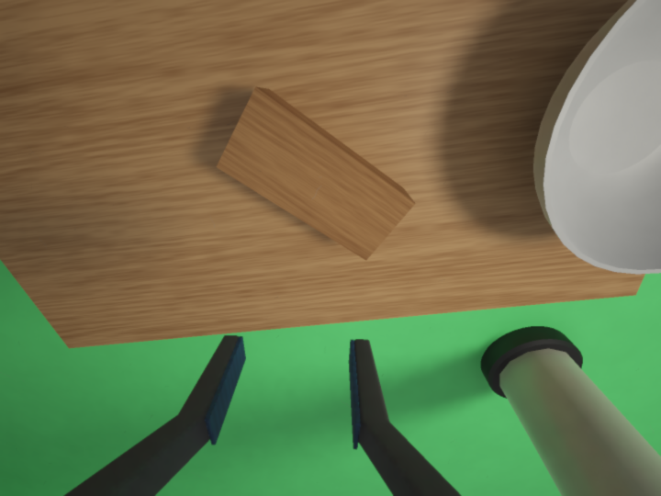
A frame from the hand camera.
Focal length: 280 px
the spot at pixel (347, 57) depth value ... 0.180 m
sensor-to-spot at pixel (471, 167) distance ... 0.211 m
distance from camera to the spot at pixel (621, 228) ... 0.202 m
greater camera distance (the spot at pixel (560, 311), the block at (313, 174)) ... The spot at pixel (560, 311)
